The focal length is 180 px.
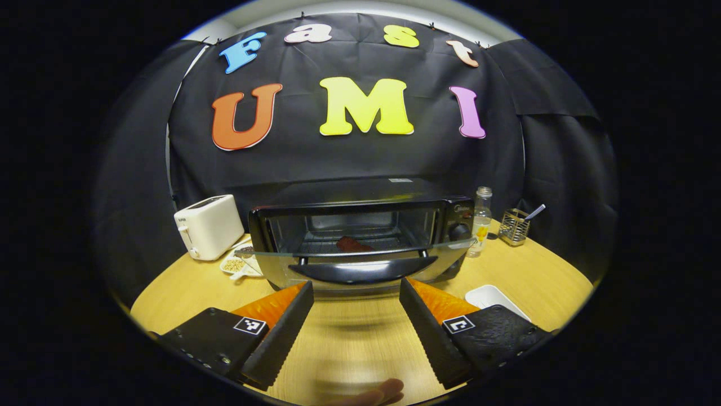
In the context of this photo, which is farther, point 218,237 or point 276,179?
point 276,179

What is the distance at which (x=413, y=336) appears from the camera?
187 mm

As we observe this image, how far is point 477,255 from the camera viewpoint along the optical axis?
35.4 centimetres

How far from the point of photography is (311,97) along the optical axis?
1.722 feet

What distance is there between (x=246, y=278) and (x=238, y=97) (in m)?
0.721

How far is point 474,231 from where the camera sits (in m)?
0.341

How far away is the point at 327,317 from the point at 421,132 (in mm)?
684

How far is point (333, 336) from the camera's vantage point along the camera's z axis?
0.645 feet

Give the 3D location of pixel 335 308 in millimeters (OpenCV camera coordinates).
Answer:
(-38, 196, 259)

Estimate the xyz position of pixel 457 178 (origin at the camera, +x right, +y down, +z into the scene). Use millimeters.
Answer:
(397, -126, 635)

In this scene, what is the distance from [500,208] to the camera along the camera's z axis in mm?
686

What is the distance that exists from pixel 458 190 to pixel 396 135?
35.1cm

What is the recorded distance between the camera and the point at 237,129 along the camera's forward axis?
0.503 m

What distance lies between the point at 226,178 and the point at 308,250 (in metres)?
0.473

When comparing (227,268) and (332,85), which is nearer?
(227,268)

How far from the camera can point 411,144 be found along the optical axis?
0.596m

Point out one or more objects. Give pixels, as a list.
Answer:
- stiff handle (363, 271)

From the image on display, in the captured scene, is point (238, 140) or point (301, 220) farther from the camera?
point (238, 140)
